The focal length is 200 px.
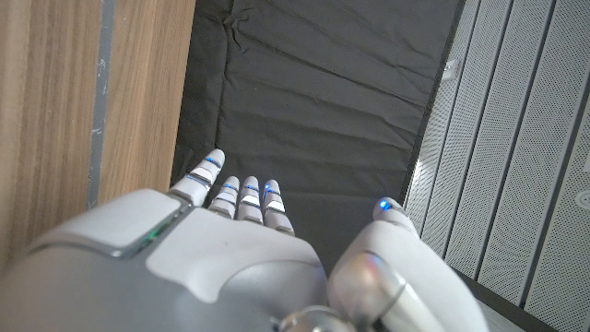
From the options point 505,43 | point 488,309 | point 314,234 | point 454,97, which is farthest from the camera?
point 454,97

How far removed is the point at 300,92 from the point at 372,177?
0.412 meters

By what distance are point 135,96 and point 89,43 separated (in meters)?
0.092

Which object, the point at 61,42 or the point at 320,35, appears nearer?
the point at 61,42

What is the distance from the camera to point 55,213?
177mm

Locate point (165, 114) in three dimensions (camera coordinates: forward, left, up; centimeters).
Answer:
(37.6, 23.1, 9.6)

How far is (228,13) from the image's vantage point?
52.9cm

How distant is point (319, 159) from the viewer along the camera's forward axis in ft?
2.296

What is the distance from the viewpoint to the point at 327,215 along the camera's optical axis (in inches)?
29.58

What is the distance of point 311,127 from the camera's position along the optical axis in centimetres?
67.0

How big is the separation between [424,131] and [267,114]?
0.647 meters

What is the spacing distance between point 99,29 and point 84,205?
15.8 cm

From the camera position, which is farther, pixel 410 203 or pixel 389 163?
pixel 410 203

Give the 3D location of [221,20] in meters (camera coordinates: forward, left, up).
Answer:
(0.526, 0.178, 0.357)

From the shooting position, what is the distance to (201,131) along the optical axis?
1.799 ft

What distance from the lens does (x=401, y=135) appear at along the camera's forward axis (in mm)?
797

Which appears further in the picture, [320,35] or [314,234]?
[314,234]

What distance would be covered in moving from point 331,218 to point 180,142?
1.790 ft

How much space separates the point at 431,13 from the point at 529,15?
925mm

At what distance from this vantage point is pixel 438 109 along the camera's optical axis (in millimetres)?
1548

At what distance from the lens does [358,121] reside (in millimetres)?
726

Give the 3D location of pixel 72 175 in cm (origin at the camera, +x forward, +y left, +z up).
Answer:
(18.7, 20.0, -0.4)

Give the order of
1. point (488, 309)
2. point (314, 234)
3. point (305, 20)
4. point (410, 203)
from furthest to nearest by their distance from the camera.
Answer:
point (410, 203)
point (488, 309)
point (314, 234)
point (305, 20)
